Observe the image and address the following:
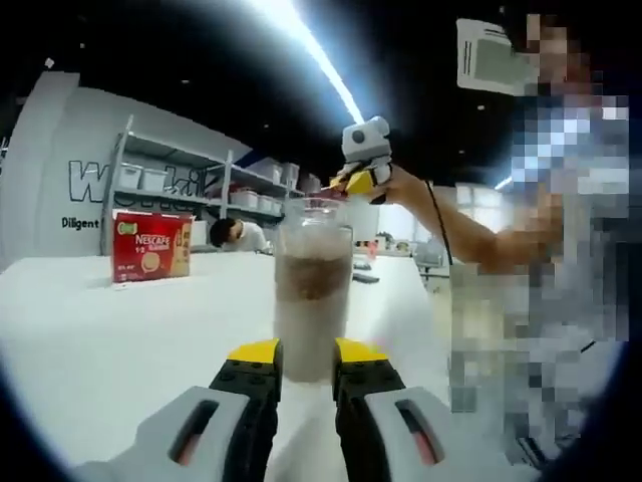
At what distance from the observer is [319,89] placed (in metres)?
2.105

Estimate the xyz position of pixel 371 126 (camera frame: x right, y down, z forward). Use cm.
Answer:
(9.2, -18.5, 29.3)

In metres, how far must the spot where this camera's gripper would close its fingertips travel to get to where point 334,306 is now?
0.047

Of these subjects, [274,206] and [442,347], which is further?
[274,206]

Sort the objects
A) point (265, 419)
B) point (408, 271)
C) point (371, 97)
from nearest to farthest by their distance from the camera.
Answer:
point (265, 419) < point (408, 271) < point (371, 97)

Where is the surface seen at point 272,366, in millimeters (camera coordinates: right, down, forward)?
(-18, 54, 81)

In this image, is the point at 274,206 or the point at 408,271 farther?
the point at 274,206

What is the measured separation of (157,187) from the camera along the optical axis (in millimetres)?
1680

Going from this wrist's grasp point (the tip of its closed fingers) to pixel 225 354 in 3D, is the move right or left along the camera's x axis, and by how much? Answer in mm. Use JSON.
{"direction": "left", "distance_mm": 95}

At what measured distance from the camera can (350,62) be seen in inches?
61.22

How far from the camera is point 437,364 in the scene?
0.179 m

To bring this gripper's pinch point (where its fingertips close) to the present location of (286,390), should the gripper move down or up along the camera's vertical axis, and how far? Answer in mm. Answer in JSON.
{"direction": "down", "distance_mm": 77}

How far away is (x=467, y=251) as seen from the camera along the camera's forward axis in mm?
330

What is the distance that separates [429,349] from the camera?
0.216m

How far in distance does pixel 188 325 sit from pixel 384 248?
3403 millimetres

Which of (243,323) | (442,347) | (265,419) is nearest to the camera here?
(265,419)

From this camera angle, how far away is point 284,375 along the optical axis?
0.552 feet

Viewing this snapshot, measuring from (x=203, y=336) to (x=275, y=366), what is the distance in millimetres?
197

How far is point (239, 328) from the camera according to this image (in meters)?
0.268

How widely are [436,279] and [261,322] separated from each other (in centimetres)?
502.5

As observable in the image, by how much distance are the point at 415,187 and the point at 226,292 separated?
0.447 meters

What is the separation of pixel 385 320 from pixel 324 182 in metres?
5.432

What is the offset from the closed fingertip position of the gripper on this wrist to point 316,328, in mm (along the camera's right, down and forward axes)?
(5, 20, 37)

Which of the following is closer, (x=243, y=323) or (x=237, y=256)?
(x=243, y=323)

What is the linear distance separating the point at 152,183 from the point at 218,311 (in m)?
2.076

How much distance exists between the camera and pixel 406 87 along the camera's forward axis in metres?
1.799

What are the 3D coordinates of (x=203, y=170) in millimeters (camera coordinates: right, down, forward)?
(-1608, -1043, 2655)
